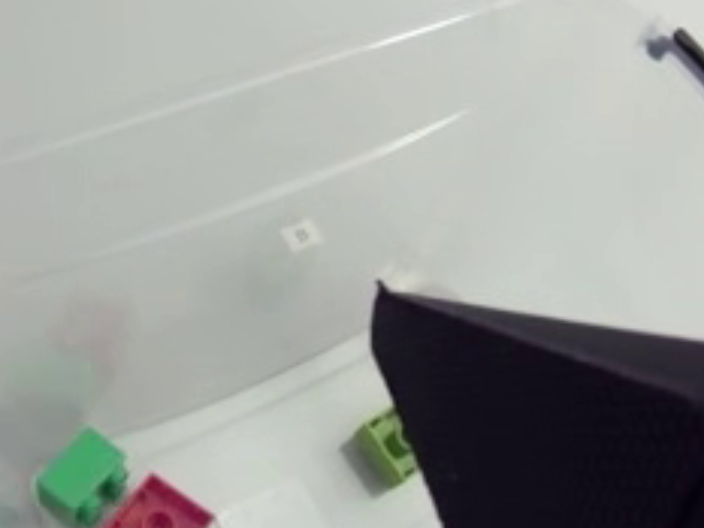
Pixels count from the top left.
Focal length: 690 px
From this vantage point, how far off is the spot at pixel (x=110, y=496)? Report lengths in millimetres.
It's 258 millimetres away.
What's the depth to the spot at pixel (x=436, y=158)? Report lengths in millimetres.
Its depth is about 252 millimetres.
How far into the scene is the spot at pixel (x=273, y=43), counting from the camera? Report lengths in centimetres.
Looks like 42.3 centimetres.
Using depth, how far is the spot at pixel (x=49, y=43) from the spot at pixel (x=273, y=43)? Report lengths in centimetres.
They're about 14.5 centimetres apart.
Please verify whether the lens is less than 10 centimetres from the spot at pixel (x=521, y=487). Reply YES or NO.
YES
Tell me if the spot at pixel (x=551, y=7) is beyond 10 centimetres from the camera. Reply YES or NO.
YES
